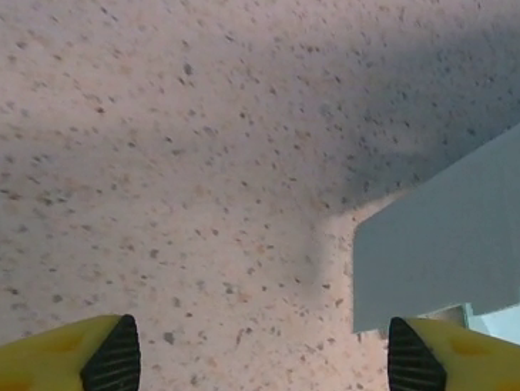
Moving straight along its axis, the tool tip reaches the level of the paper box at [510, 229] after 57 millimeters.
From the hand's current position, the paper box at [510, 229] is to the right.
